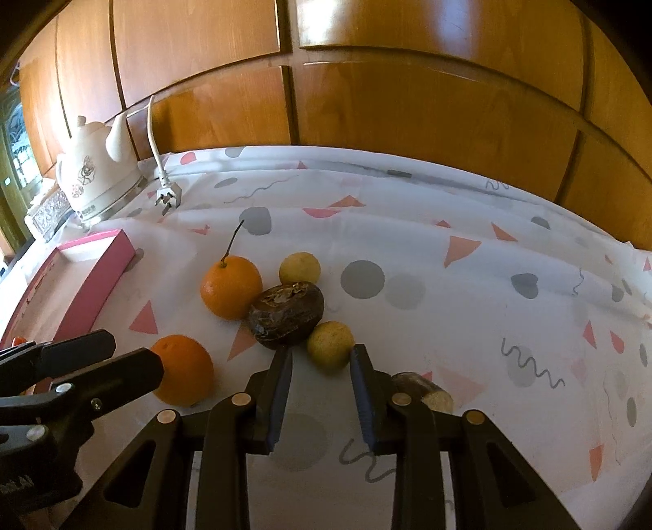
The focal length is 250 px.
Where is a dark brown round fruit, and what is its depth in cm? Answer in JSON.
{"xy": [286, 313], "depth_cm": 12.7}
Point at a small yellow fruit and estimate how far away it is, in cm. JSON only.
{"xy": [300, 266], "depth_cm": 16.0}
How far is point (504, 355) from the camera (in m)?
0.126
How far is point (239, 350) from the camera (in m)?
0.141
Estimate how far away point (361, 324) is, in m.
0.152
